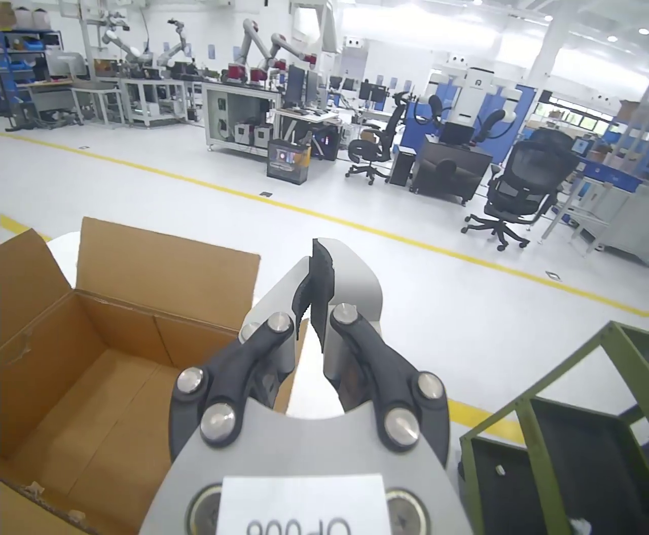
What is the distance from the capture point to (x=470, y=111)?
3.07 metres

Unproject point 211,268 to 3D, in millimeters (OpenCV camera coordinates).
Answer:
(-157, 15, 357)

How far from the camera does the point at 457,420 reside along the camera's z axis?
1.00 meters

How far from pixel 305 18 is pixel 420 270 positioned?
17.473 ft

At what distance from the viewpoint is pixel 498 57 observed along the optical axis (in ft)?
14.02

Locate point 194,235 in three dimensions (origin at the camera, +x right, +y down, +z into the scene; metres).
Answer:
(-0.926, -0.169, 1.815)

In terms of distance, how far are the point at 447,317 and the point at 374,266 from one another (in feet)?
2.01

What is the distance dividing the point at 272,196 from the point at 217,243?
3.251 feet

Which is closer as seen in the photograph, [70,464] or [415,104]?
[70,464]

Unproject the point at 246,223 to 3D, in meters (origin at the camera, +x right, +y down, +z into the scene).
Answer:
(-0.615, -0.294, 2.071)

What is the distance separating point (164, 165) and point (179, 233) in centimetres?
152.7

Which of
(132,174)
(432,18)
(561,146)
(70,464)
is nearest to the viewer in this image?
(70,464)

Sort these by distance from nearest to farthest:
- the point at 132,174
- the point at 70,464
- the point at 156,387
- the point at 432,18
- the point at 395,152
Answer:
the point at 70,464 → the point at 156,387 → the point at 132,174 → the point at 395,152 → the point at 432,18

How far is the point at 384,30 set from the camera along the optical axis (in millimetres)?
4624

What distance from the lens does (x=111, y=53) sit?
3.67 meters

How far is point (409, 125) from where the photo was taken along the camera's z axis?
3.51 metres

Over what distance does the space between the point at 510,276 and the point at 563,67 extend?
491.7 centimetres

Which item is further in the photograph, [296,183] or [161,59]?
[161,59]

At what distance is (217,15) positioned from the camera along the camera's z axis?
169.10 inches

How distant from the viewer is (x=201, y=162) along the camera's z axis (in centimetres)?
303.3

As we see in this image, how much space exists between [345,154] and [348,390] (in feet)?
15.23

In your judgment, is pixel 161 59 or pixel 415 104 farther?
pixel 161 59

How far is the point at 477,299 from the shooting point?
1.76 meters
